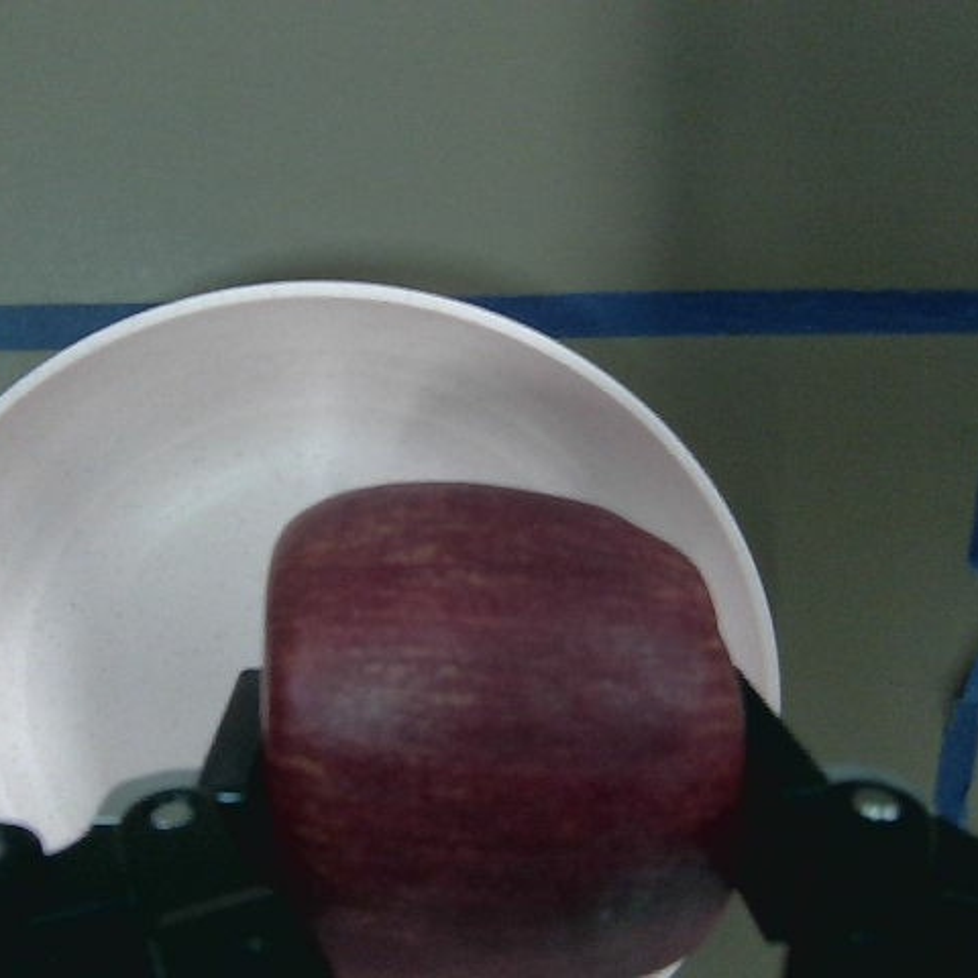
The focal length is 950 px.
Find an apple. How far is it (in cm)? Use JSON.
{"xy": [506, 712], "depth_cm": 11.9}
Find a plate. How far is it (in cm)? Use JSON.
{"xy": [62, 630], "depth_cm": 21.6}
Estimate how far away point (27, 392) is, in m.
0.183
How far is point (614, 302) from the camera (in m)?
0.213
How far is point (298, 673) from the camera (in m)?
0.123
